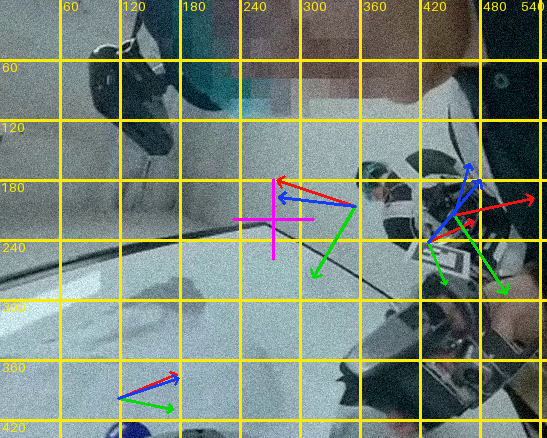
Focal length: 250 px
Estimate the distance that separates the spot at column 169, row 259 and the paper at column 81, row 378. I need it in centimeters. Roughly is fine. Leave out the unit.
21
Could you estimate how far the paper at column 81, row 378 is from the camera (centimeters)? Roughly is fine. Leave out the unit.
11
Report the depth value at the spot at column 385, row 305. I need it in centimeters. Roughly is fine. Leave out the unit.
55
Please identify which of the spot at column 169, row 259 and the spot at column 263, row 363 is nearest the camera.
spot at column 263, row 363
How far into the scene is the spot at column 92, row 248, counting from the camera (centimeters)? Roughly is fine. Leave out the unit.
112
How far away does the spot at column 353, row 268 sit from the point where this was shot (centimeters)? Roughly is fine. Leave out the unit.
215
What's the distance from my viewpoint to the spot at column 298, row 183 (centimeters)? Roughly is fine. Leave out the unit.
233
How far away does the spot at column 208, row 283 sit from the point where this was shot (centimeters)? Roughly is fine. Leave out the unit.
30
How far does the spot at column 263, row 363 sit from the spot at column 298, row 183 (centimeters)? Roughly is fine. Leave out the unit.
217
